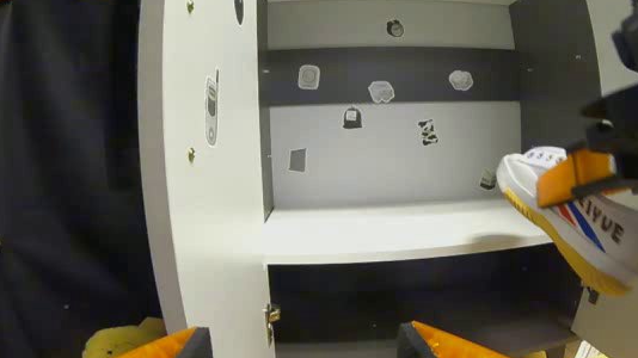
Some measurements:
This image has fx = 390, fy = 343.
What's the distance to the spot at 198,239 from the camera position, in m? 0.22
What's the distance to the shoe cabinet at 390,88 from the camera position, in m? 0.67
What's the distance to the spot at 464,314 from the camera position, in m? 0.56
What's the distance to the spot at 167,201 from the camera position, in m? 0.18
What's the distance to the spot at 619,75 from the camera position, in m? 0.36
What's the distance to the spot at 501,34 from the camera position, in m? 0.65
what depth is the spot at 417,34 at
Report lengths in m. 0.65
